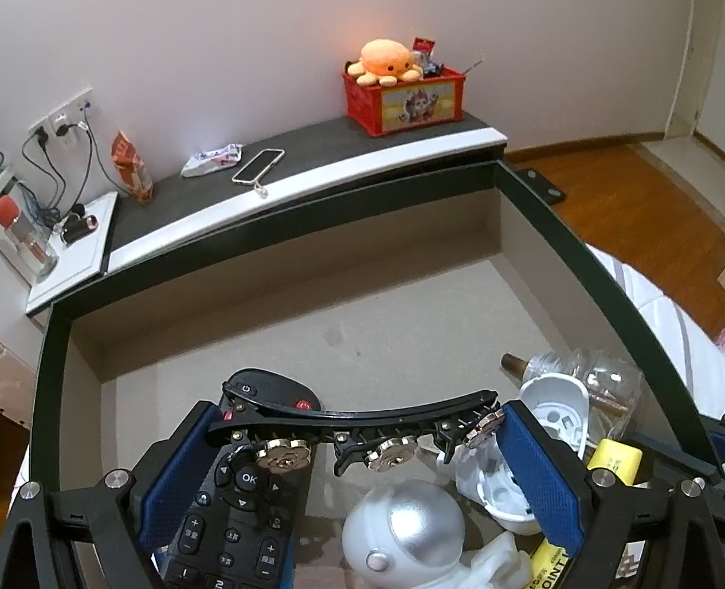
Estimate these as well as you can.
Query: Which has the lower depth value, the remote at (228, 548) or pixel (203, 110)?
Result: The remote at (228, 548).
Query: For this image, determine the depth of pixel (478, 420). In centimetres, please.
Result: 10.0 centimetres.
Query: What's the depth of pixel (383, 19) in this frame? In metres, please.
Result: 0.867 metres.
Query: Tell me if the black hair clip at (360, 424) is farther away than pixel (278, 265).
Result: No.
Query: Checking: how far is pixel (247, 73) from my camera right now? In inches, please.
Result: 33.4 inches.
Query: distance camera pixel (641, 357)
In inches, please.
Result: 4.6 inches.
